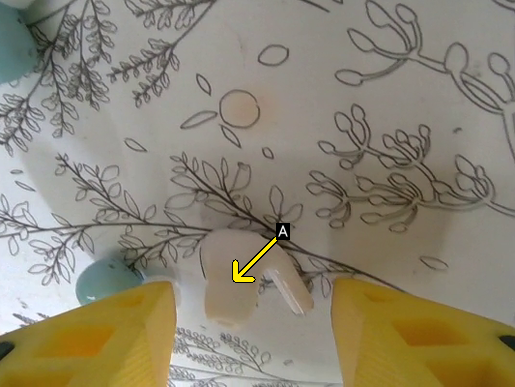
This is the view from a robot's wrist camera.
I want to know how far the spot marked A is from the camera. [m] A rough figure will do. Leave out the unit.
0.09
